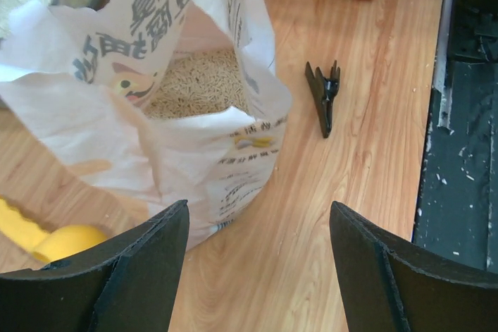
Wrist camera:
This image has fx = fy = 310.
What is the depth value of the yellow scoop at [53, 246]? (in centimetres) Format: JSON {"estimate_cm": 26.1}
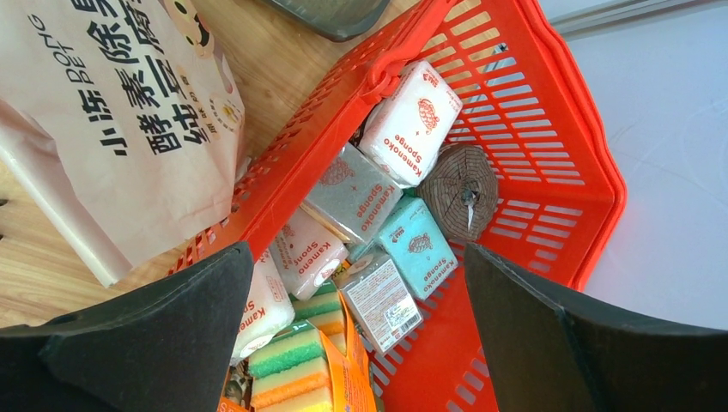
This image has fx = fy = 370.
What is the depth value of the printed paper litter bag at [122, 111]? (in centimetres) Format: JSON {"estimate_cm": 17.8}
